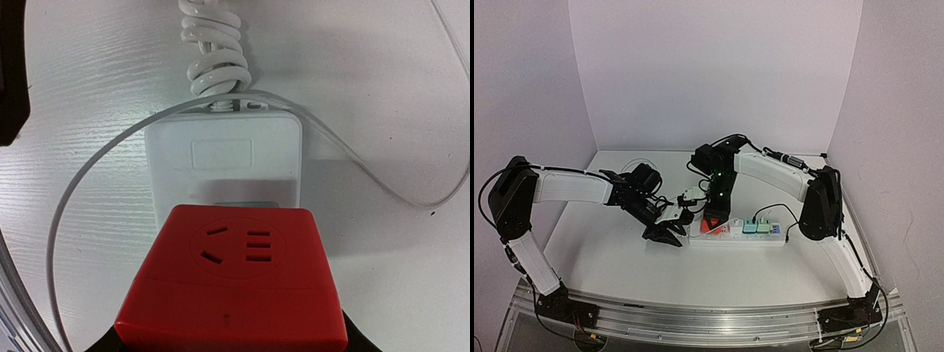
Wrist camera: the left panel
- how far between point [241, 247] and the red plug @ [235, 286]
In inches, please.
- 0.6 inches
- how far between the strip @ [224, 158] and point [32, 101]
In inches, please.
- 6.1 inches
- how far between point [446, 141] and point [358, 160]
In inches, please.
- 3.2 inches
- how far between point [136, 133] and point [118, 18]
In inches, please.
- 3.1 inches
- Point [136, 133] vs the red plug @ [235, 286]: how much deeper into the scene is the first? In inches, please.
- 3.4 inches
- Tell me which of point [32, 101] and the strip @ [224, 158] sits nearer to the lens.
- the strip @ [224, 158]
- Checking: how far is point [28, 272] from my camera right now? In inches, please.
- 7.6 inches
